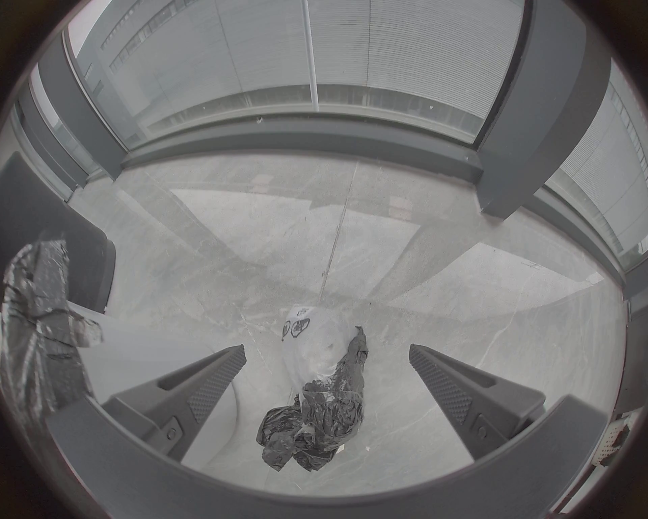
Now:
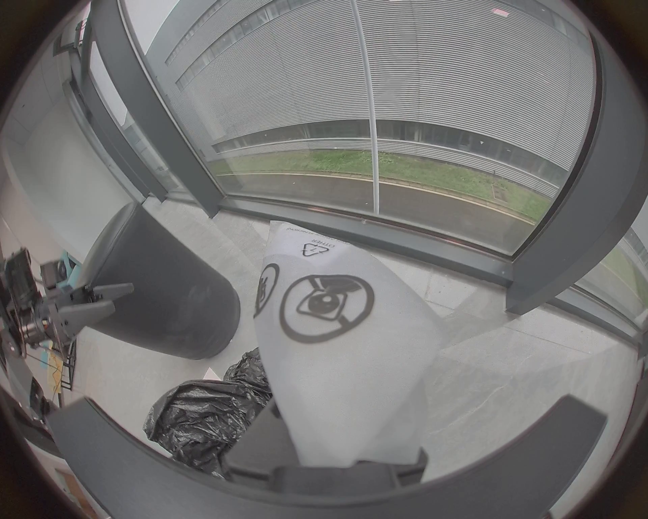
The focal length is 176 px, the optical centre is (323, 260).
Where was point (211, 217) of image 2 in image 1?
[114, 180]
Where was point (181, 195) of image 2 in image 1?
[96, 172]
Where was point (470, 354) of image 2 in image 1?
[447, 280]
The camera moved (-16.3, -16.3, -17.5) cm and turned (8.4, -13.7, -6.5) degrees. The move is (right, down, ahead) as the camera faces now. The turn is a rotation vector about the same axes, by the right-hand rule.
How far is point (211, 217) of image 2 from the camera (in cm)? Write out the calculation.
Same point in image 1: (114, 180)
Lens distortion: too large to triangulate
Depth by eye ≈ 94.5 cm
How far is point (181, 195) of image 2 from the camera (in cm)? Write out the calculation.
Same point in image 1: (96, 172)
Lens distortion: too large to triangulate
Depth by eye ≈ 134.6 cm
